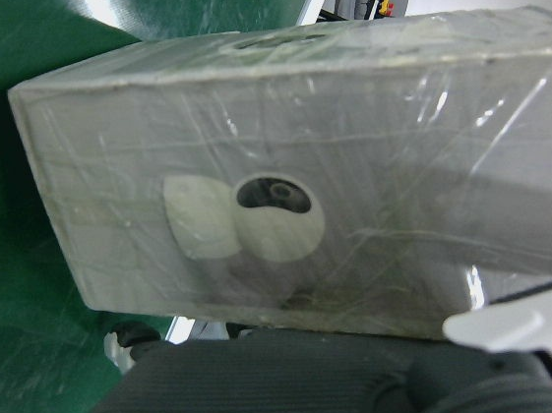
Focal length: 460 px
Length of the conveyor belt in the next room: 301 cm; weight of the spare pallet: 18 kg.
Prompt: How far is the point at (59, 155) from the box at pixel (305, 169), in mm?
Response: 97 mm

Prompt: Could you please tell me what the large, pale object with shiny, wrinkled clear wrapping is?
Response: It is a box wrapped in clear plastic.

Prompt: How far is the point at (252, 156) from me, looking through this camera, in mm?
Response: 167 mm

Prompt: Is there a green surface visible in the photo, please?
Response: Yes, a green surface is visible in the photo.

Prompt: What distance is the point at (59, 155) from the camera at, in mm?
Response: 180 mm

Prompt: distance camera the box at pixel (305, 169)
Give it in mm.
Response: 167 mm

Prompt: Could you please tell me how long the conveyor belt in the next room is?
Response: The conveyor belt in the next room is 301 cm long.

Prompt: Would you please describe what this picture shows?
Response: A pale, plastic-wrapped box printed with a picture of a rounded white device with a dark face is seen above a green surface, with dark gripper parts at the bottom edge.

